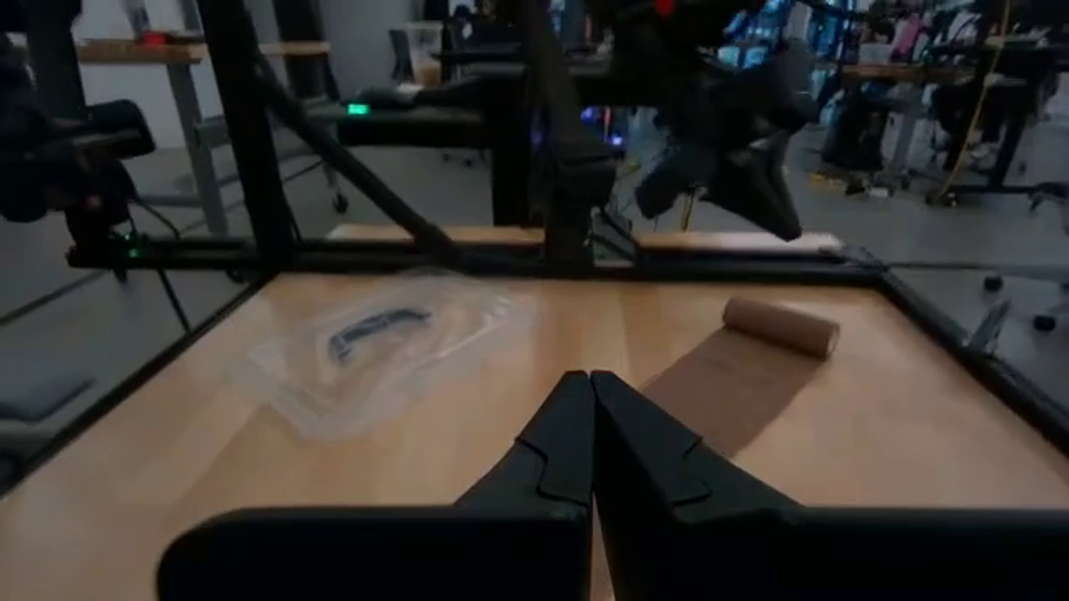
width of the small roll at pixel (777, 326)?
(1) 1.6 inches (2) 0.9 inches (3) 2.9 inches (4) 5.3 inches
(1) 1.6 inches
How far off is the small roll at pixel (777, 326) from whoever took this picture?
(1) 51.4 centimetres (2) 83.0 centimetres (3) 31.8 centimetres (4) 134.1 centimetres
(1) 51.4 centimetres
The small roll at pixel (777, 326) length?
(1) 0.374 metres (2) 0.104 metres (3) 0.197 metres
(2) 0.104 metres
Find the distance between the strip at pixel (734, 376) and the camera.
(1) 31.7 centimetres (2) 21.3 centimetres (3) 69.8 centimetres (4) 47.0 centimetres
(4) 47.0 centimetres
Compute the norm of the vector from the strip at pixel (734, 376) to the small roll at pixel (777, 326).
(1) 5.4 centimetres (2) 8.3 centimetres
(2) 8.3 centimetres
